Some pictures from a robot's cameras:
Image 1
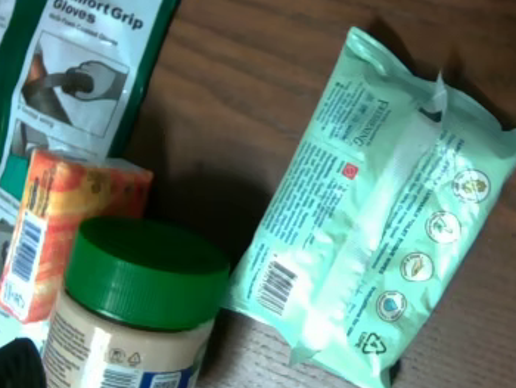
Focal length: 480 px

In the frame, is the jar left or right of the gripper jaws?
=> left
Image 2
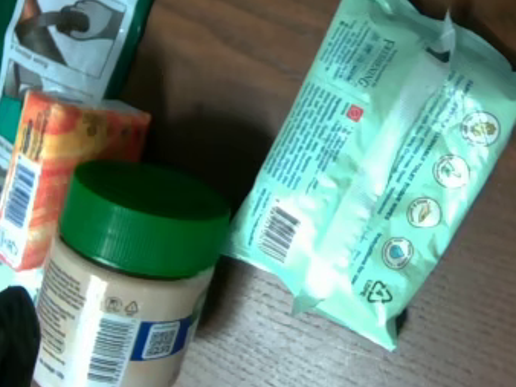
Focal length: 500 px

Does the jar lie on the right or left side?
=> left
